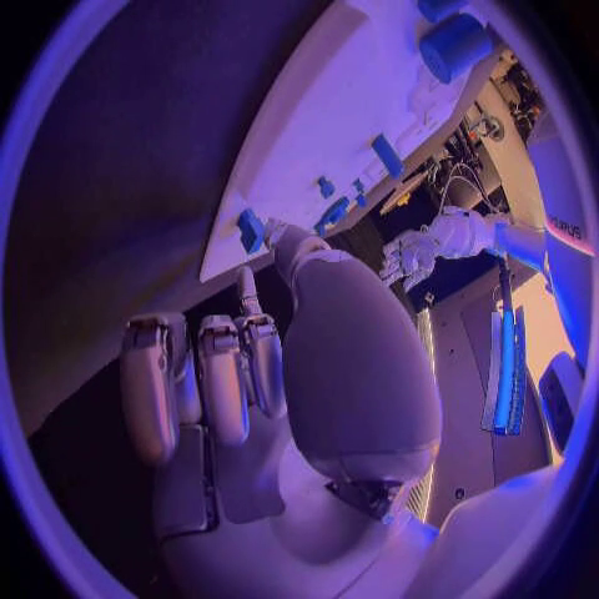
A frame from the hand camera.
At what distance from the camera does point (251, 246) appear?
0.133 metres or so.
Let me know the depth of point (214, 152).
0.073 metres.
From the camera, how far is point (252, 147)?
About 0.079 metres.
Quick sanity check: point (246, 214) more than 0.08 metres out from the camera?
yes
Give me the difference in range between point (182, 285) and point (149, 238), the first being farther.
Estimated 0.079 metres.
Estimate the distance between the camera and point (225, 177).
Depth: 0.093 metres.
